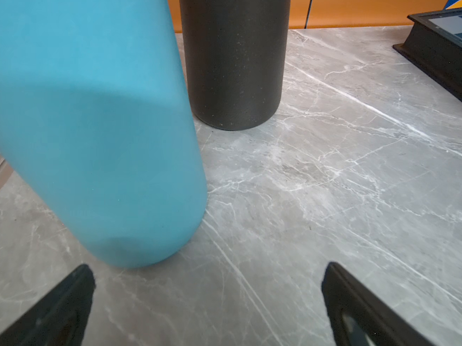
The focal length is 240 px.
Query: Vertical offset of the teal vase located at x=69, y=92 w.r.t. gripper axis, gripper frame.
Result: up 0.068 m
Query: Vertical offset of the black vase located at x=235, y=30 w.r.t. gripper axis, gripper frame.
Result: up 0.078 m
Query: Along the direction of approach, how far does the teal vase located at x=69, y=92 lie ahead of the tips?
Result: 0.008 m
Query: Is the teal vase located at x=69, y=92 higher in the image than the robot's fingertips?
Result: yes
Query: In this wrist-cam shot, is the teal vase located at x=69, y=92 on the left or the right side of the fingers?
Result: left
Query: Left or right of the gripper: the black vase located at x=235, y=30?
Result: right
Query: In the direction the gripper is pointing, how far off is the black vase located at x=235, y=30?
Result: 0.120 m
